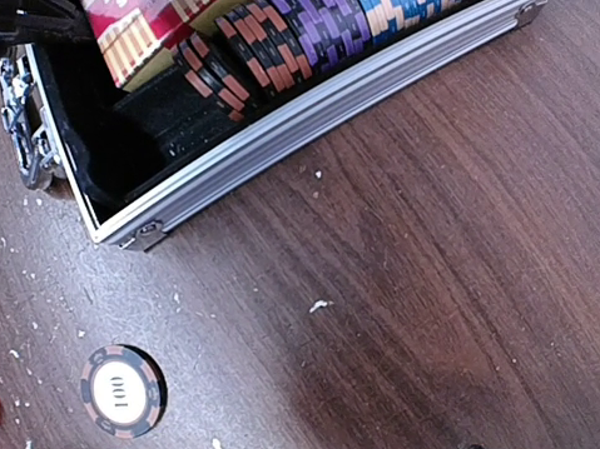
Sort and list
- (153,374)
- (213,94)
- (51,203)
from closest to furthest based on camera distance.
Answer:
(213,94)
(153,374)
(51,203)

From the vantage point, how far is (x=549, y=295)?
139 millimetres

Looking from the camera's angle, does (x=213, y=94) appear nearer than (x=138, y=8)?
Yes

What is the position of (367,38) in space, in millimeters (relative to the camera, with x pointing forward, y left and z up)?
(136, -23, 64)

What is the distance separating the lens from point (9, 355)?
16.8 cm

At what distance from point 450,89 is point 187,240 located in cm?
12.2

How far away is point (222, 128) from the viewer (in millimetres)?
164

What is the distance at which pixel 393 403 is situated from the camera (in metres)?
0.141

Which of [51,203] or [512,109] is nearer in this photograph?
[512,109]

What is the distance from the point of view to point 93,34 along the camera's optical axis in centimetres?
16.5

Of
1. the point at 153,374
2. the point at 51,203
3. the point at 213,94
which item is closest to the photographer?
the point at 213,94

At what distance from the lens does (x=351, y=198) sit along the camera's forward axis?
0.157 meters

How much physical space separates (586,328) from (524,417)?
1.64 inches

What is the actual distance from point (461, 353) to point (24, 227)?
20.2 centimetres

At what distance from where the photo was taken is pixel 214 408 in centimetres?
15.0

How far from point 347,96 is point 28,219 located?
159 mm

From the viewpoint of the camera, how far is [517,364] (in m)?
0.136

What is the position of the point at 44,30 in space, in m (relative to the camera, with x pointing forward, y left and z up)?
(0.142, 0.104, 0.082)

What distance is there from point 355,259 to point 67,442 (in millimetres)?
152

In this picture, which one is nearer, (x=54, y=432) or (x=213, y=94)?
(x=213, y=94)

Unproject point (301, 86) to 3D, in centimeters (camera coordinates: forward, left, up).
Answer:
(14.0, -0.1, 4.7)

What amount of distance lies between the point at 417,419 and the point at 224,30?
5.91 inches

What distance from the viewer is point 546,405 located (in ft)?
0.431
